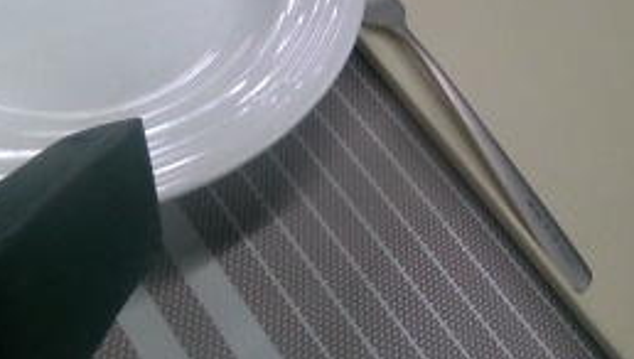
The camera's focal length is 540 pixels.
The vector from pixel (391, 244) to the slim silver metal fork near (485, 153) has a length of 2.2 inches.
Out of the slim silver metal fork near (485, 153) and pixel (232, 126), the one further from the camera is the slim silver metal fork near (485, 153).
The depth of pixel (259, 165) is 8.0 inches.
